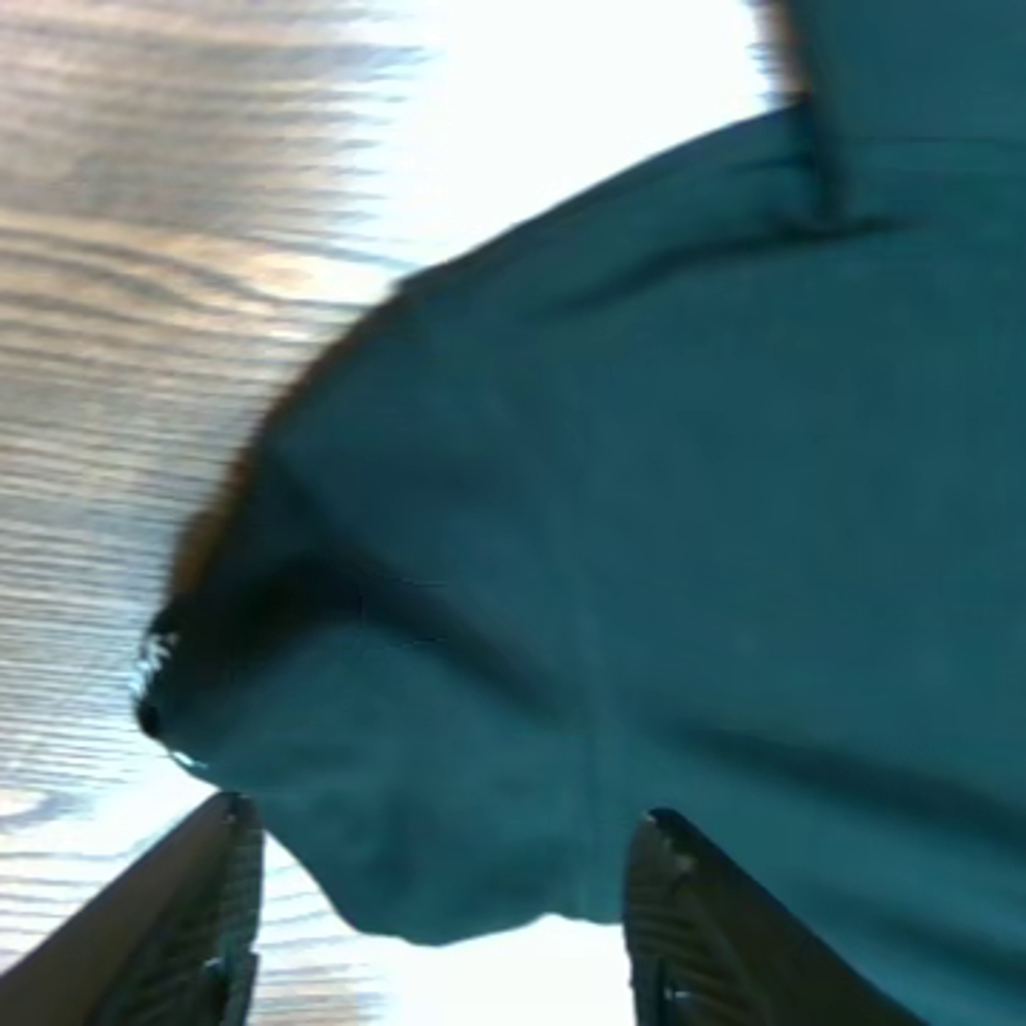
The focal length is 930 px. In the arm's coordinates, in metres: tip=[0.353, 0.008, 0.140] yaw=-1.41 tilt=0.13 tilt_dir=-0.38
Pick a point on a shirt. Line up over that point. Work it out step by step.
Shirt: at (799, 511)
Where the gripper would land: (409, 448)
Gap right in the image ≈ 0.105 m
Gap up in the image ≈ -0.019 m
Image right, in the arm's axes = (cos(yaw), sin(yaw)) = (cos(-1.41), sin(-1.41)) = (0.160, -0.987)
Image up, in the arm's axes = (-sin(yaw), cos(yaw)) = (0.987, 0.160)
Move = gap right × image right + gap up × image up = 0.105 × (0.160, -0.987) + (-0.019) × (0.987, 0.160) = (-0.002, -0.107) m
Target = tip + move = (0.353, 0.008) + (-0.002, -0.107) = (0.351, -0.099) m
Length of the move = √((-0.002)² + (-0.107)²) = 0.107 m
Lined up before the move (within 0.02 m)? 0.107 ≥ 0.02, so no
